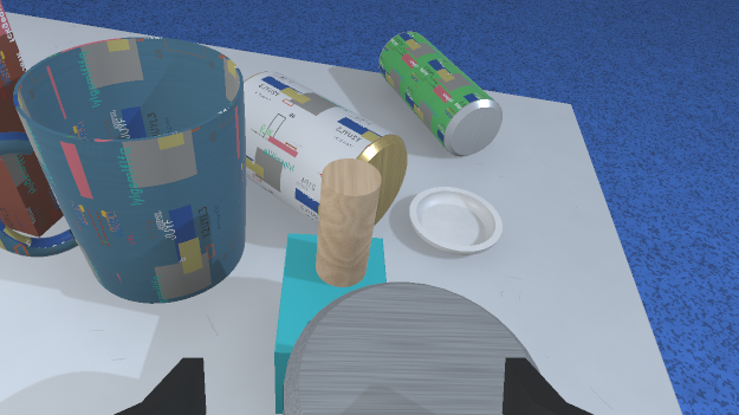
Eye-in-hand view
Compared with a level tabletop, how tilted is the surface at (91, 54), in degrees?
89
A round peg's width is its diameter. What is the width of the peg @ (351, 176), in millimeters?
24
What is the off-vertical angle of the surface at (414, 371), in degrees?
90
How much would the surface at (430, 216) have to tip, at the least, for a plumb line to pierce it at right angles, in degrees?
0
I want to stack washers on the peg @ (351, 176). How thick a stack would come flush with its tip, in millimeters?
55
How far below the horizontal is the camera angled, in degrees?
42
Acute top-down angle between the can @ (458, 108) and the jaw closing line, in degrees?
68
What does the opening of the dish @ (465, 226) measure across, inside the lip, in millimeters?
54
